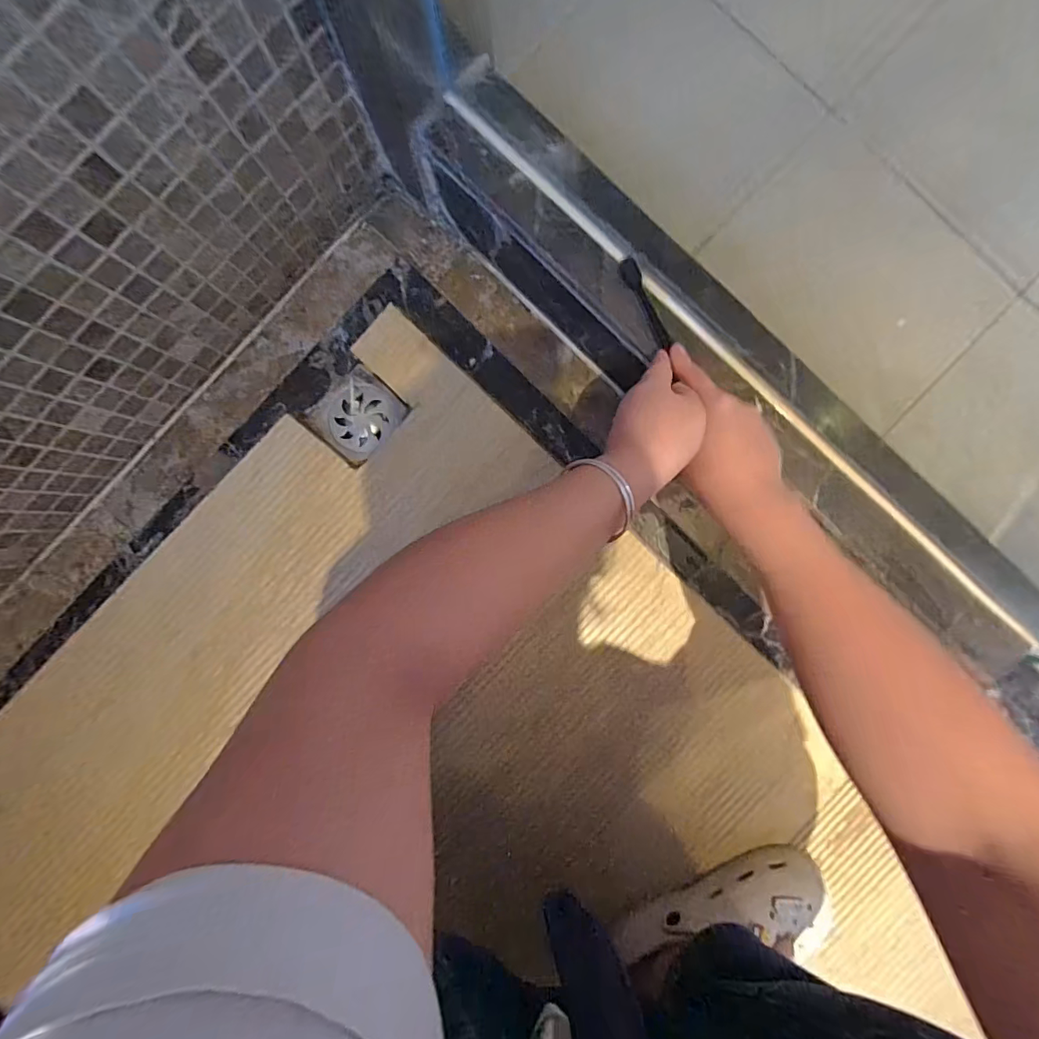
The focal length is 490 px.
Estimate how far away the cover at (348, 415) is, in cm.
58.6
